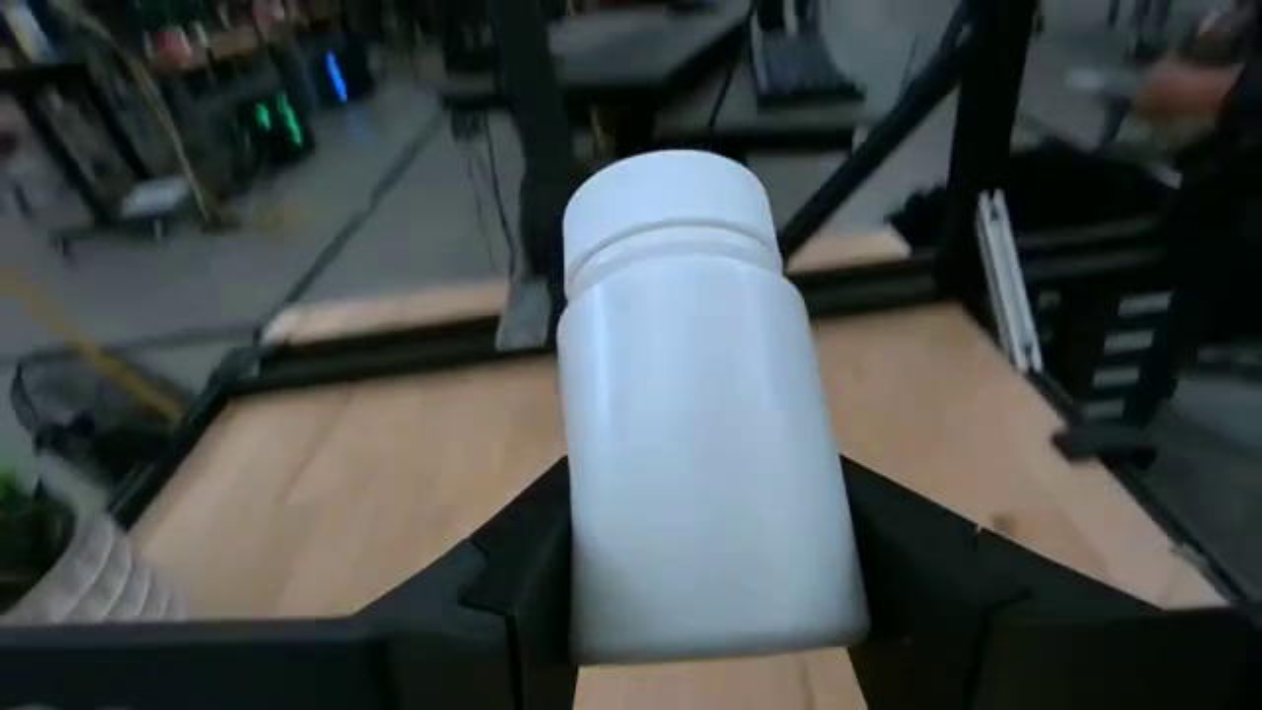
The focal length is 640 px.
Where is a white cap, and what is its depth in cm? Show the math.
Position in the image: (673, 188)
Edge pixels: (564, 224), (765, 197)
Apparent size = √((765 - 564)² + (224 - 197)²) = 203 px
Physical size ≈ 3.1 cm
Distance from the camera = focal length × physical size / apparent size = 640 × 3.1 / 203 = 9.8 cm
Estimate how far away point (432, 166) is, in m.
4.053
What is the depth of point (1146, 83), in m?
1.282
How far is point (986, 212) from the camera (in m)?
0.545
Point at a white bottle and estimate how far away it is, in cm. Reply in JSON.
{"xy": [716, 561], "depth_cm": 7.0}
